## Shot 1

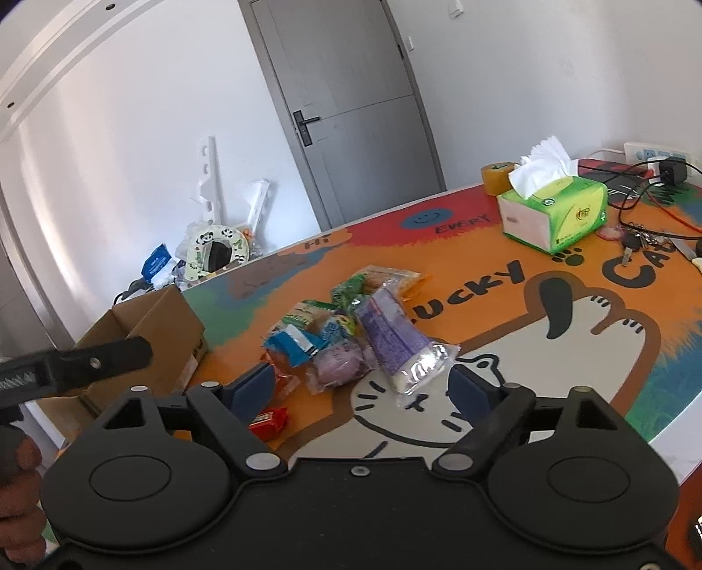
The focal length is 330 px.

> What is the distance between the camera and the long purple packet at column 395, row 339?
Maybe 10.1 in.
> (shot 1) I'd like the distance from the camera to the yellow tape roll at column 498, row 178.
21.5 in or so.
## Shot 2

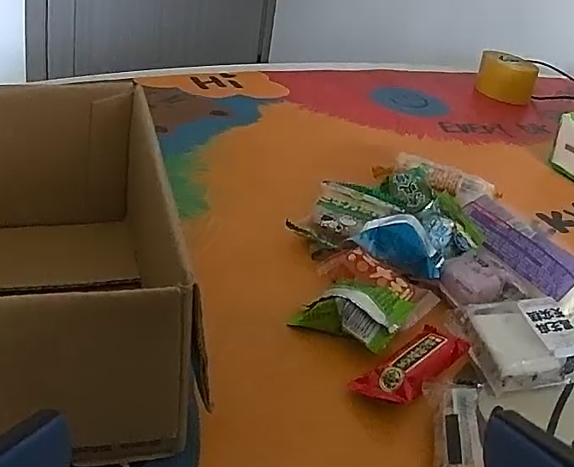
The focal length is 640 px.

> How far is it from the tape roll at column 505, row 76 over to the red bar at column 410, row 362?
Approximately 22.3 in.
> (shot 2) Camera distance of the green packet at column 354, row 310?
It's roughly 13.2 in from the lens.
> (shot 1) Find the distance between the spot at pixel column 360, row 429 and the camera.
The depth is 9.0 in.
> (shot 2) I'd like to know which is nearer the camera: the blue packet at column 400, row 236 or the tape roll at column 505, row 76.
Going with the blue packet.
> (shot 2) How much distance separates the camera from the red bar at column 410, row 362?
About 12.4 in from the camera.
